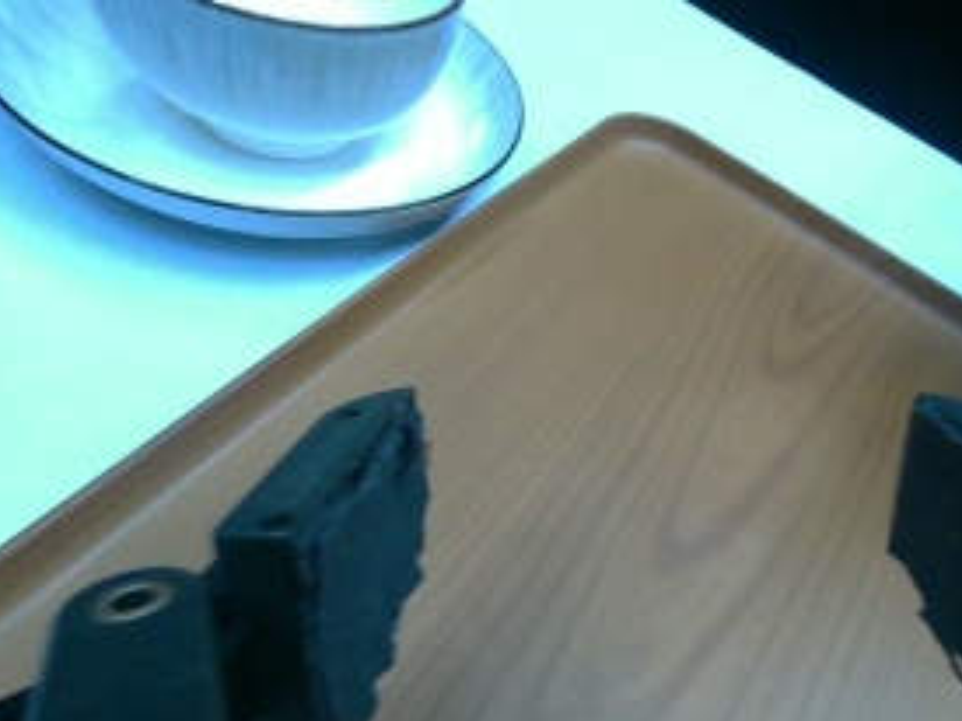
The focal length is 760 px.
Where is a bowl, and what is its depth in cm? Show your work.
Pixel: (295, 75)
Endpoints: (145, 78), (435, 78)
Size in pixels = 435 - 145 = 290 px
Physical size ≈ 8.6 cm
Distance from the camera = focal length · physical size / size in pixels = 760 · 8.6 / 290 = 22.5 cm
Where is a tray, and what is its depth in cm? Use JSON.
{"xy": [669, 677], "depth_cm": 19.9}
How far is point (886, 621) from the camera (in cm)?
23.4
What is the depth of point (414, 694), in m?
0.176
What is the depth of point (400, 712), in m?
0.173
